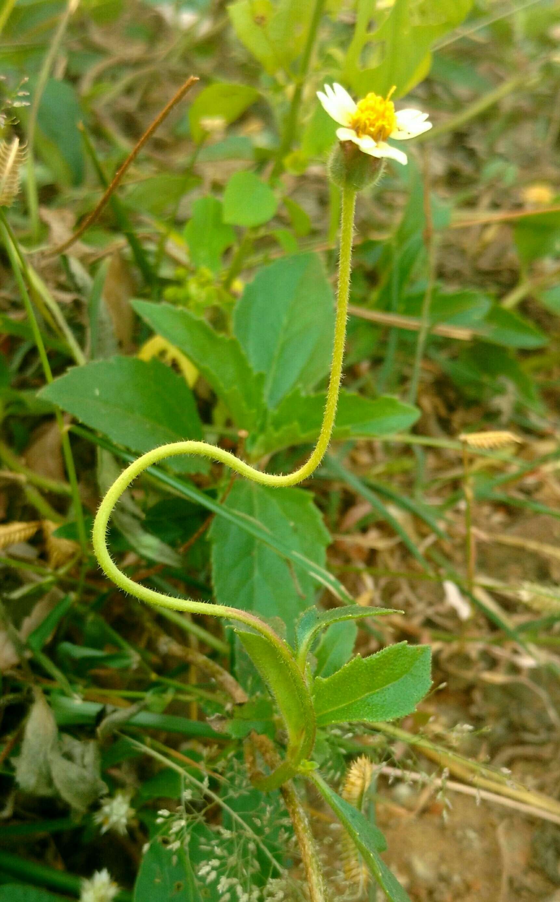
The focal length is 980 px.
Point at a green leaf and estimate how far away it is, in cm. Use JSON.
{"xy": [233, 519], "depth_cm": 14.8}
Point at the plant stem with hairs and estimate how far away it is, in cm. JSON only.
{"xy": [260, 478], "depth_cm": 12.1}
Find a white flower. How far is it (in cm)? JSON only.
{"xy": [372, 121], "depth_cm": 12.7}
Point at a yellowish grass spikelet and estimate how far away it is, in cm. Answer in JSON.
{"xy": [355, 798], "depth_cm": 13.2}
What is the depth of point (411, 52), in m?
0.157
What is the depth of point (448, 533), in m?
0.200
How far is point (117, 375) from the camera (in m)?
0.152
